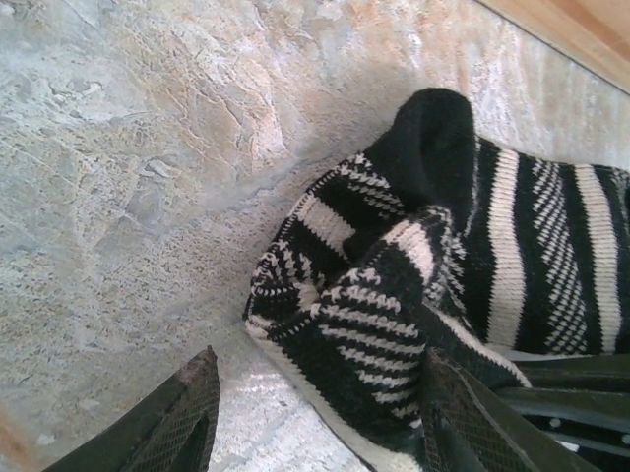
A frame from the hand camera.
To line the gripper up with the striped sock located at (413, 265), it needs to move 0.02 meters to the right.
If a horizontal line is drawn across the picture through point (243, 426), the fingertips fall above it.
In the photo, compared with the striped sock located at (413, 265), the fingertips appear lower.
